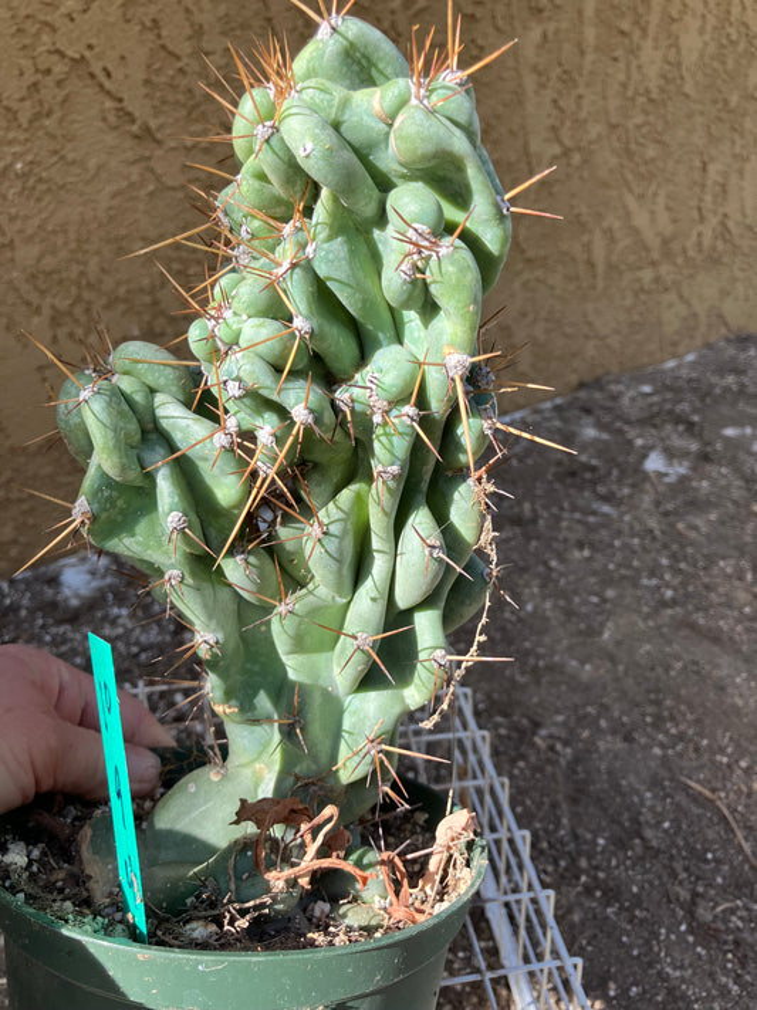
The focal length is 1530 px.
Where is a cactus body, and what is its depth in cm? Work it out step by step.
Location: (314, 429)
Edges: (193, 870), (371, 31)
Size in the image = √((371 - 193)² + (870 - 31)²) = 858 px
Physical size ≈ 26.7 cm
Distance = focal length × physical size / size in the image = 1530 × 26.7 / 858 = 47.6 cm
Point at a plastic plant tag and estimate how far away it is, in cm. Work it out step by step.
Location: (118, 786)
Edges: (95, 635), (141, 942)
Size in the image = √((141 - 95)² + (942 - 635)²) = 310 px
Physical size ≈ 9.4 cm
Distance = focal length × physical size / size in the image = 1530 × 9.4 / 310 = 46.4 cm
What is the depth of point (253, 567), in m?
0.497
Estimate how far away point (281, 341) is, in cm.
45.3
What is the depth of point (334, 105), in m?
0.448
